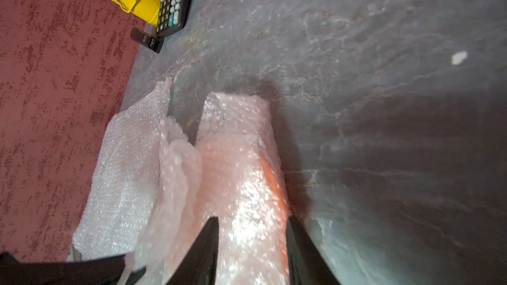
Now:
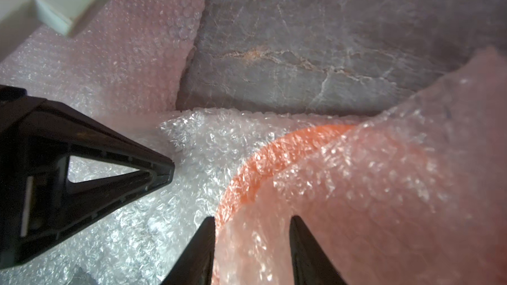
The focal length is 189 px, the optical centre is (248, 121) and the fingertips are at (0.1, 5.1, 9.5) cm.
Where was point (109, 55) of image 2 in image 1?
[135, 155]
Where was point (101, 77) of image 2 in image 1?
[133, 168]
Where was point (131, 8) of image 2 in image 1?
[139, 125]
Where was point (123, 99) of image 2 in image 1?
[142, 175]
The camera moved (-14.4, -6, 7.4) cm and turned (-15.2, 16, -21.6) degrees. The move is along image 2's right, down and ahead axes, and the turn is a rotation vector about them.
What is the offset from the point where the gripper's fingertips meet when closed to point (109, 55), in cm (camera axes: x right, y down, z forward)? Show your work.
Same point in image 1: (135, 155)
Lens distortion: small
Without the rotation = (135, 155) rotated by (15.2, -16, 21.6) degrees = (48, 39)
Disparity in x = 48 - 109 = -61 px
Pixels from centre = 48 - 248 = -200 px
Depth = (focal length × move right - pixels from centre × move ahead) / disparity = (189 × (-14.4) - (-200) × 7.4) / (-61) = (-2721.6 - (-1480)) / (-61) = -1241.6 / (-61) = 20.4 cm
Right of the camera ≈ -15.2 cm
Down from the camera ≈ -6.6 cm
From the fingertips = (right, down, depth) - fingertips = (-15.2, -6.6, 20.4) - (0.1, 5.1, 9.5) = (-15.3, -11.7, 10.9) cm
Would the fingertips close on that exact spot? no
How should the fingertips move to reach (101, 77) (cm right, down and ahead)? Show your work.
Same point in image 1: (133, 168)
Lens distortion: small
Without the rotation = (133, 168) rotated by (15.2, -16, 21.6) degrees = (42, 54)
Disparity in x = 42 - 101 = -59 px
Pixels from centre = 42 - 248 = -206 px
Depth = (focal length × move right - pixels from centre × move ahead) / disparity = (189 × (-14.4) - (-206) × 7.4) / (-59) = (-2721.6 - (-1524.4)) / (-59) = -1197.2 / (-59) = 20.3 cm
Right of the camera ≈ -15.9 cm
Down from the camera ≈ -4.4 cm
From the fingertips = (right, down, depth) - fingertips = (-15.9, -4.4, 20.3) - (0.1, 5.1, 9.5) = (-16.0, -9.5, 10.8) cm
Would the fingertips close on that exact spot? no
